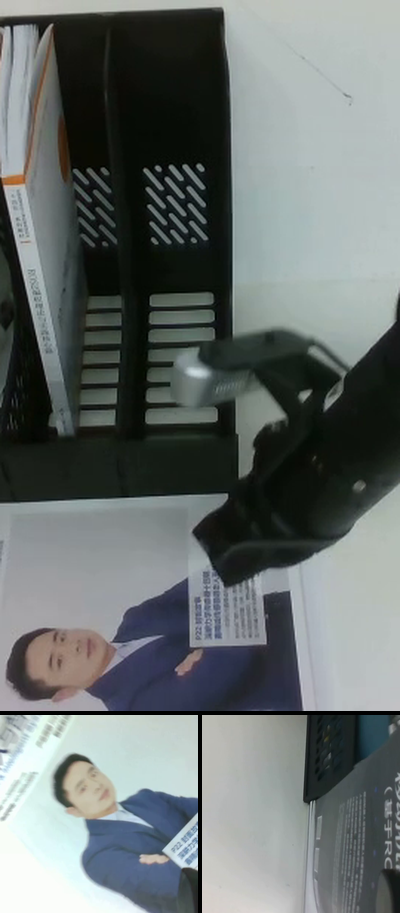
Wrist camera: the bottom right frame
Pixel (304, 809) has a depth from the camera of 41.1 cm.
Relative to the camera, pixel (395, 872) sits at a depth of 10.7 cm.
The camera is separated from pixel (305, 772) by 40.5 cm.
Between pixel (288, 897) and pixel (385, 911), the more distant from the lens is pixel (288, 897).
